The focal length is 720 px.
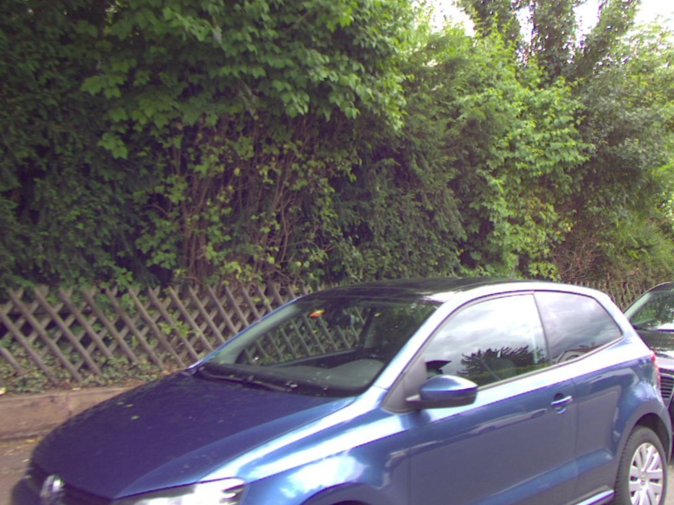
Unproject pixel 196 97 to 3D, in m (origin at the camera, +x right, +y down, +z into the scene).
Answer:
(-1.16, -1.24, 5.87)

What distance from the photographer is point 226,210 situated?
6.75 m

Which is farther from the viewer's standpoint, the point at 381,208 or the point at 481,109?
the point at 481,109

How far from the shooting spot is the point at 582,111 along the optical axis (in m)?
10.4

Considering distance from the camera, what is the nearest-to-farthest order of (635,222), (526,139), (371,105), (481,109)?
(371,105) → (481,109) → (526,139) → (635,222)

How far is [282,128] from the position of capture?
6670 mm

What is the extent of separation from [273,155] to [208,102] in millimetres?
967

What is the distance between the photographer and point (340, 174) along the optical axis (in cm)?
895

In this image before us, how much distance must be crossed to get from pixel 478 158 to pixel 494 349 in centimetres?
512

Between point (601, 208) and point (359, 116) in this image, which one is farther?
point (601, 208)

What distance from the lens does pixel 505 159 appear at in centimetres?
952

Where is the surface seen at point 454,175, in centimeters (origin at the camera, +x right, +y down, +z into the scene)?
(151, -96, 945)

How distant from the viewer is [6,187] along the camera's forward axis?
20.0 feet

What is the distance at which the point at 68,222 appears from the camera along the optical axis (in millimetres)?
5669

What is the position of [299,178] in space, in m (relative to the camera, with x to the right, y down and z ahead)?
(-0.37, -0.69, 6.95)

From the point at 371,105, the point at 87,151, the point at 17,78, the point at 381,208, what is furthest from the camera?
the point at 381,208

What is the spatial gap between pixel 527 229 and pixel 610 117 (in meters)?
2.07

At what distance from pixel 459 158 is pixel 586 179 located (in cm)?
330

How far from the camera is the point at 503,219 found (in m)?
9.64

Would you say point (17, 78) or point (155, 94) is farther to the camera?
point (155, 94)

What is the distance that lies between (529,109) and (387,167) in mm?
2831

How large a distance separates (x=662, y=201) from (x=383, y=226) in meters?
9.23

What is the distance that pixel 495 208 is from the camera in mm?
9573
